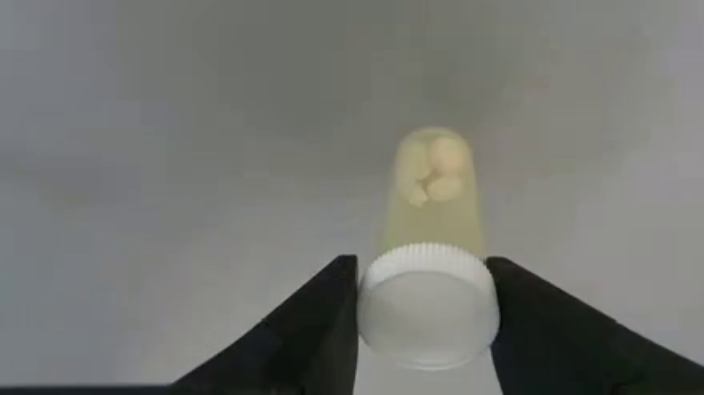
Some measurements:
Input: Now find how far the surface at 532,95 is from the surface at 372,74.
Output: ~47 mm
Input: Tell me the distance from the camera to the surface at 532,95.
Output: 149 mm from the camera.
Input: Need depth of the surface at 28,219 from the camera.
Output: Depth: 182 mm.
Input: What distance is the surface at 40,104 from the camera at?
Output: The camera is 161 mm from the surface at 40,104.
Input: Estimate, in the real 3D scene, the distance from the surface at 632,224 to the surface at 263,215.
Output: I get 124 mm.
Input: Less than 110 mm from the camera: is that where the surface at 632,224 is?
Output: no
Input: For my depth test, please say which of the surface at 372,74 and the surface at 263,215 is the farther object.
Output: the surface at 263,215
